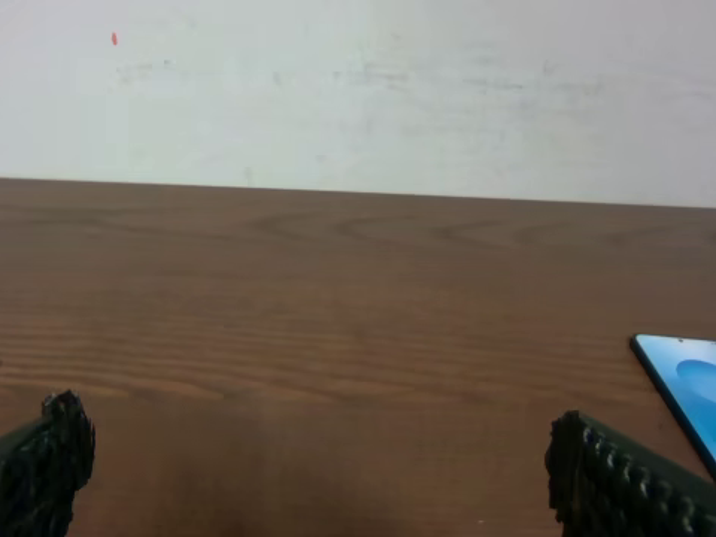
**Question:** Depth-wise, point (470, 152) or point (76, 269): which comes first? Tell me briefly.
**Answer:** Point (76, 269), I think.

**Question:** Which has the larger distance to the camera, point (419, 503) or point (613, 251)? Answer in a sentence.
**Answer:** That's point (613, 251).

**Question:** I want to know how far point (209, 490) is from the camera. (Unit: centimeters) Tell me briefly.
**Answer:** About 25.5 cm.

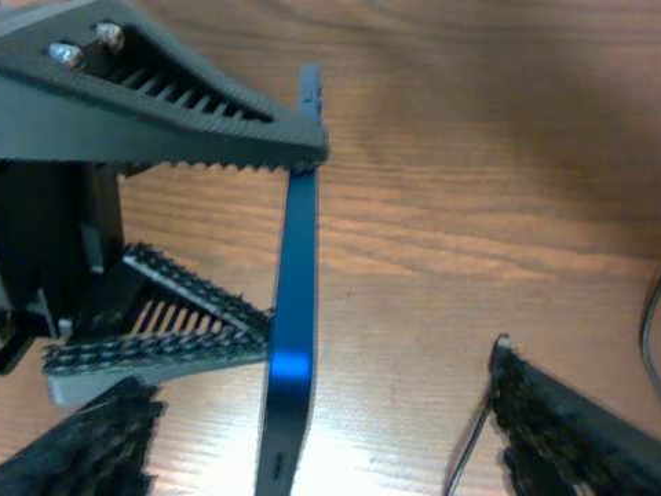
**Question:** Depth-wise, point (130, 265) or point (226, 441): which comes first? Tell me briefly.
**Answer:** Point (130, 265), I think.

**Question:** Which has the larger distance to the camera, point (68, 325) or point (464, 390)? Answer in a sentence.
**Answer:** That's point (464, 390).

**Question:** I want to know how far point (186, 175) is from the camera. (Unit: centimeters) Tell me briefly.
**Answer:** About 38.6 cm.

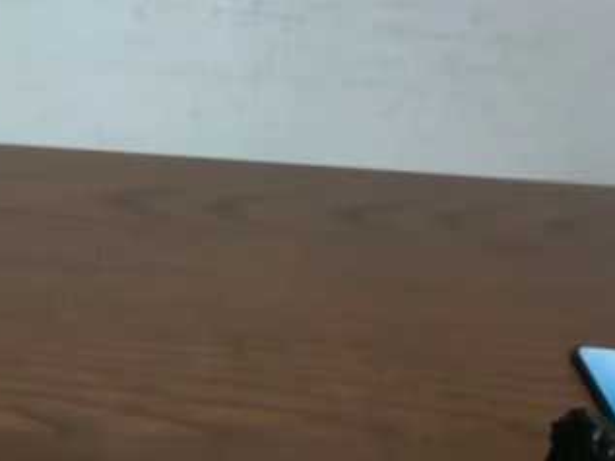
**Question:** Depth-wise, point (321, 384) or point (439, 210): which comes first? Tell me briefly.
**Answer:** Point (321, 384), I think.

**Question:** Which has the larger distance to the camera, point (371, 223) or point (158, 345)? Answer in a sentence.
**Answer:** That's point (371, 223).

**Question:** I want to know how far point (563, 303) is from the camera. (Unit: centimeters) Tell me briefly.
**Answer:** About 48.4 cm.

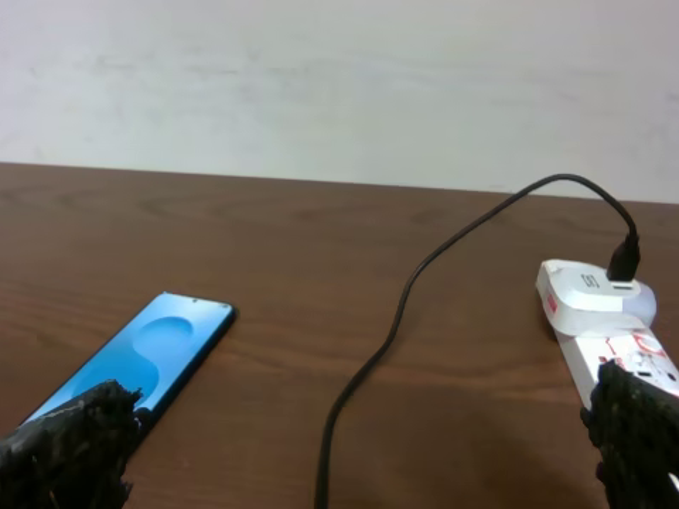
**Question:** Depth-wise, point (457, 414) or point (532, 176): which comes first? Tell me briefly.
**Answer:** Point (457, 414), I think.

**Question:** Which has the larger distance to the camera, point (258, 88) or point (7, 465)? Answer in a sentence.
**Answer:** That's point (258, 88).

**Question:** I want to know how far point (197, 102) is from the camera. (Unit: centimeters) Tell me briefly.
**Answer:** About 59.6 cm.

